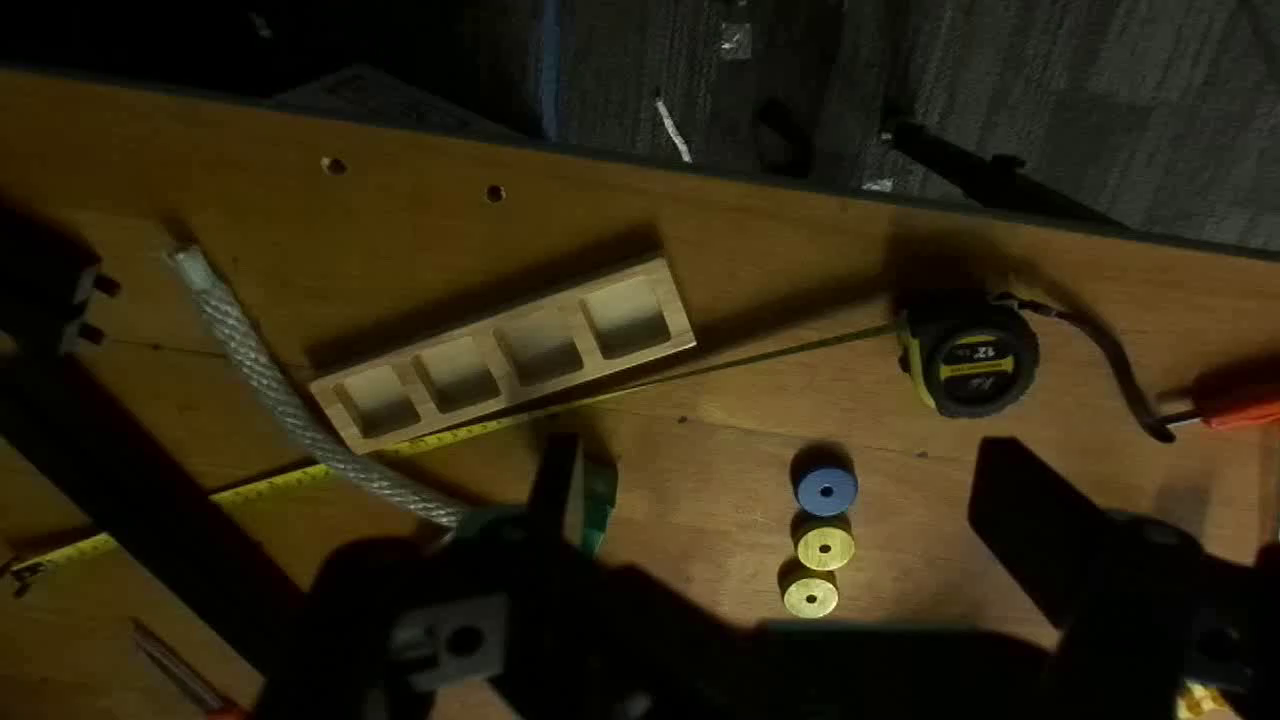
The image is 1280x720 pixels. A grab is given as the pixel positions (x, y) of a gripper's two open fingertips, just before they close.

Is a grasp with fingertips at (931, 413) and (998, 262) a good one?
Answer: Yes

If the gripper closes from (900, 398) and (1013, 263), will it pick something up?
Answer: Yes

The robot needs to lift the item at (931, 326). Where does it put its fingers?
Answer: [[879, 386], [1048, 336]]

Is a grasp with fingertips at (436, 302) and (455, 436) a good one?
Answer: Yes

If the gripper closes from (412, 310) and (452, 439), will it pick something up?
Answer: Yes

